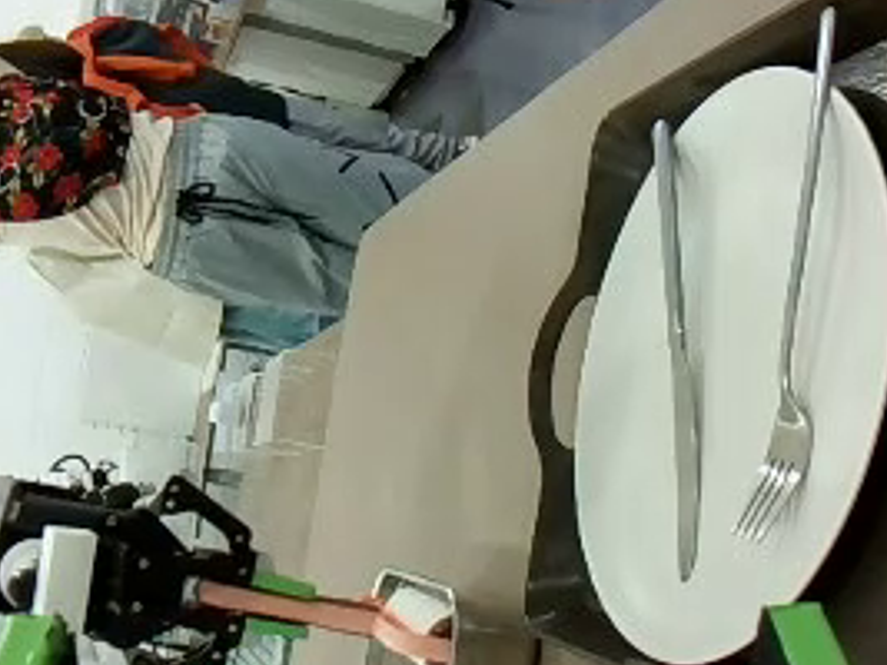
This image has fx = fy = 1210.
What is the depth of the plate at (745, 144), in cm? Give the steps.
Actual span ≈ 25.3 cm
Opposite edges: (677, 664), (796, 70)
Span in the image = √((796 - 677)² + (664 - 70)²) = 606 px
Depth = focal length · actual span / span in the image = 1210 · 25.3 / 606 = 50.5 cm
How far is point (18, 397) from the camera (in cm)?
407.9
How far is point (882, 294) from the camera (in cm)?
40.1
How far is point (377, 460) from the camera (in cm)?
109.3
